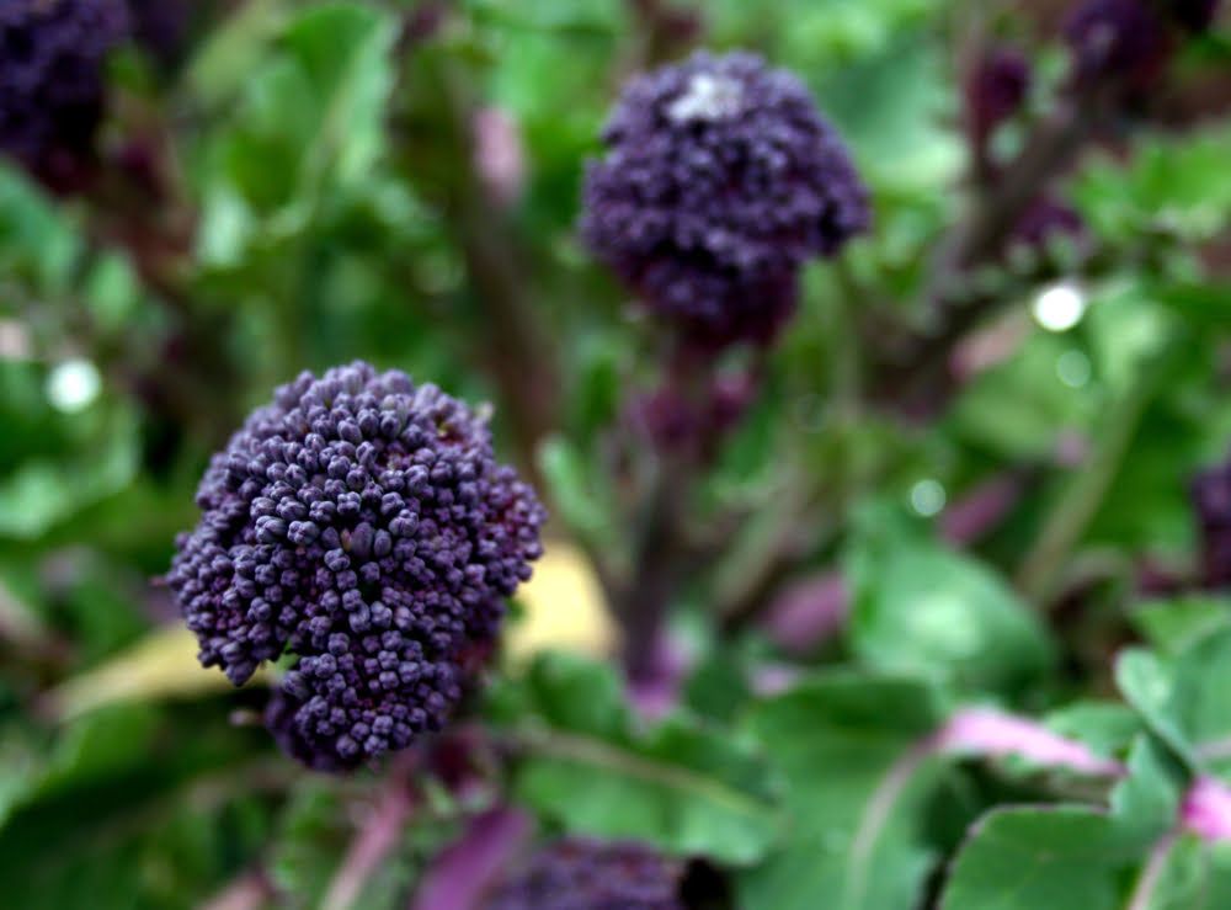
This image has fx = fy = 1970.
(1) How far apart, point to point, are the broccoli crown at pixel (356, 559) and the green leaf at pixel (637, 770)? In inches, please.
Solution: approx. 3.9 inches
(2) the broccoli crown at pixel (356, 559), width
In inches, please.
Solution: approx. 2.1 inches
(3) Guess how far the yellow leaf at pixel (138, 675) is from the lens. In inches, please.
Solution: approx. 15.8 inches
